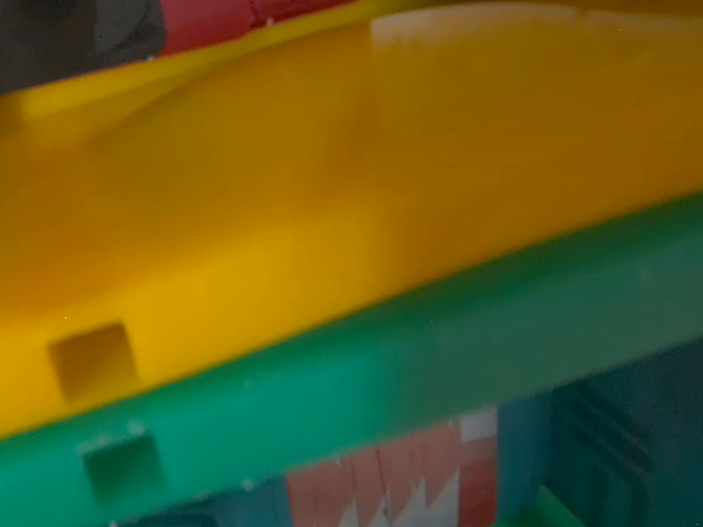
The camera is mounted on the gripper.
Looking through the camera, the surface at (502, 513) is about 0.170 m away.
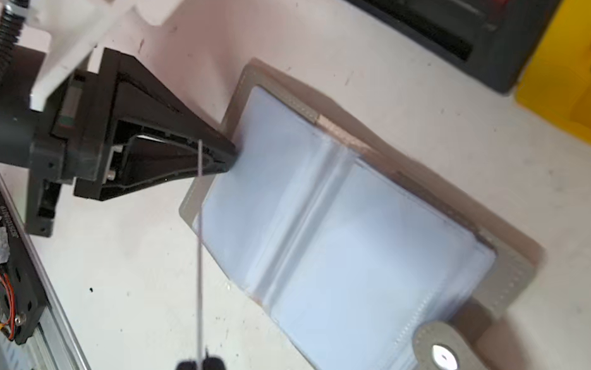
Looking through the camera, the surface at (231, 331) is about 0.266 m away.
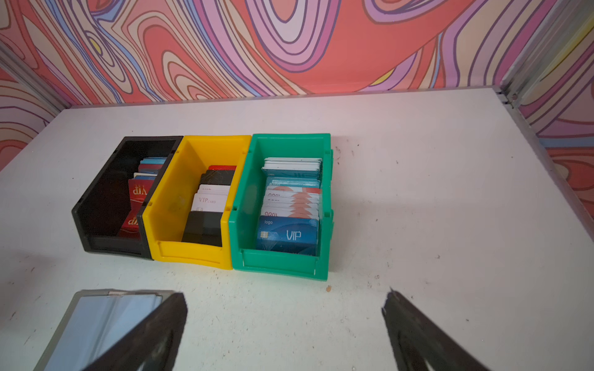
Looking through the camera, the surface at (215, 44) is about 0.475 m away.
